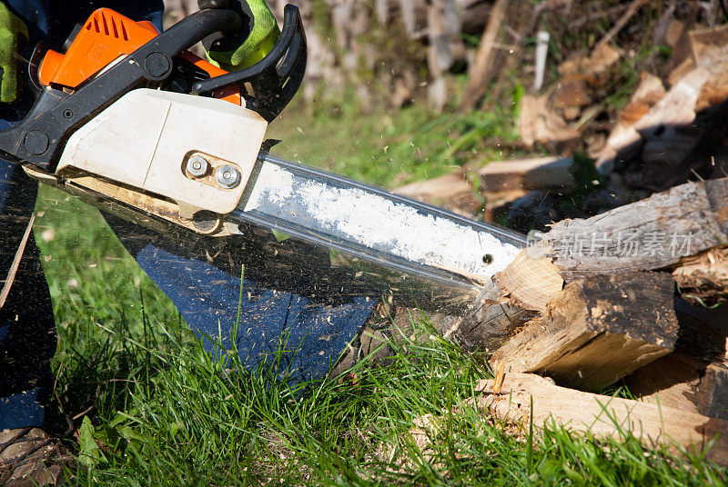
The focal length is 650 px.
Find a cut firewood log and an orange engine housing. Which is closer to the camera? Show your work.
Cut firewood log: at (596, 331), depth ≈ 68.9 cm
Orange engine housing: at (107, 48), depth ≈ 85.7 cm
Comparison: 68.9 < 85.7
Closer to the camera: cut firewood log
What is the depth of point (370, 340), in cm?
92.7
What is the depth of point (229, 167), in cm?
84.6
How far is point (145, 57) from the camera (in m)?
0.838
